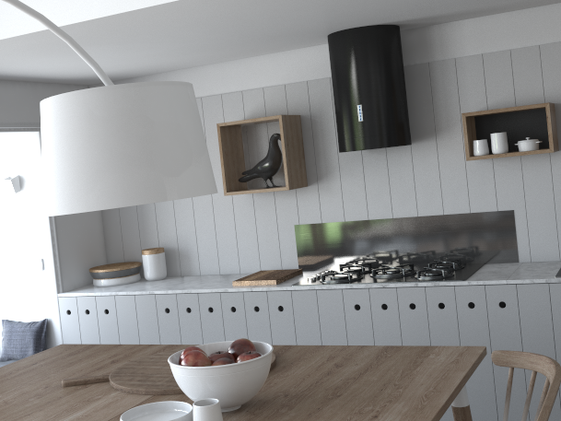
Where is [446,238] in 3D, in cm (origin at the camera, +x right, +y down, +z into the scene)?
(97, 16, 482)

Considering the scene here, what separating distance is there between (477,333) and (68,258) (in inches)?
108

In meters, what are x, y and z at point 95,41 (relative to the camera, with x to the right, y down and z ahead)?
(-0.92, -0.84, 3.98)

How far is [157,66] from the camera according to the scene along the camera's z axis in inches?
204

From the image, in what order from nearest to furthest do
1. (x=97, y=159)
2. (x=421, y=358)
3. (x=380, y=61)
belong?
1. (x=97, y=159)
2. (x=421, y=358)
3. (x=380, y=61)

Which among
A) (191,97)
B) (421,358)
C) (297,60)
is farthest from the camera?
(297,60)

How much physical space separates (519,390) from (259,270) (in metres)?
1.84

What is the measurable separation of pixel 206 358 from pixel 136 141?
78 cm

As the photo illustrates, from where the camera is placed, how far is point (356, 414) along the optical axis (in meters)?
2.27

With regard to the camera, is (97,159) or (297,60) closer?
(97,159)

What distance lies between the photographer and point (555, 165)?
4.53 meters

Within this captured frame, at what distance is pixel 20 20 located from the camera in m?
3.57

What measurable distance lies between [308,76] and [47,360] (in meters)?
2.54

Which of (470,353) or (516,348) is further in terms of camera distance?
(516,348)

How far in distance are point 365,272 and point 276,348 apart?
1762 mm

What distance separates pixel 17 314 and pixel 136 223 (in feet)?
3.34

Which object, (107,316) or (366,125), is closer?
(366,125)

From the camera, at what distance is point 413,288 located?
171 inches

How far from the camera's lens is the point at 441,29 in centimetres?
472

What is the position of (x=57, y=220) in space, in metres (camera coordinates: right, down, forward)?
(-1.49, 0.07, 5.37)

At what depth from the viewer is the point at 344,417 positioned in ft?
7.37

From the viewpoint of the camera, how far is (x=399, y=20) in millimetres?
4422

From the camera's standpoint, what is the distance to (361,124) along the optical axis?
4523mm
